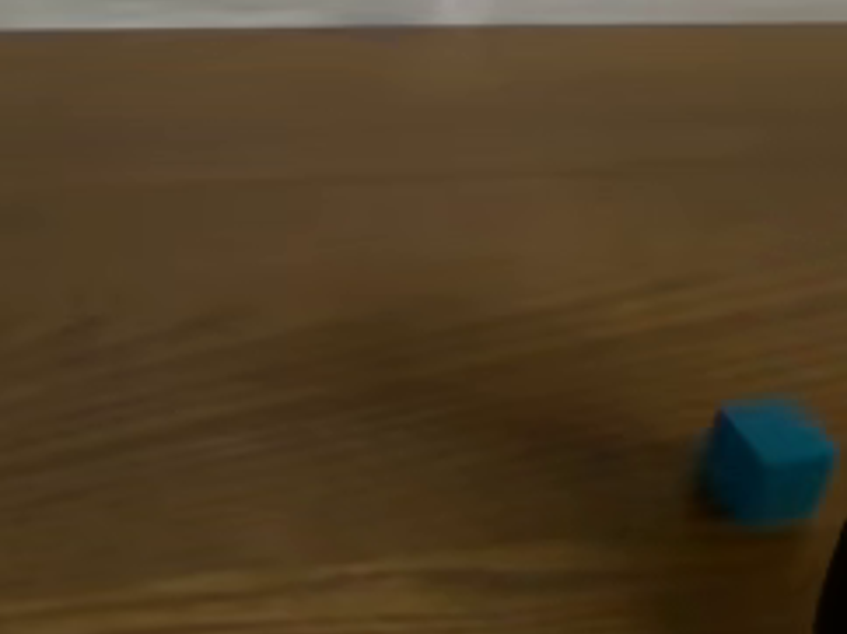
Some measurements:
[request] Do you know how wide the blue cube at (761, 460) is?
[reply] 4.0 cm
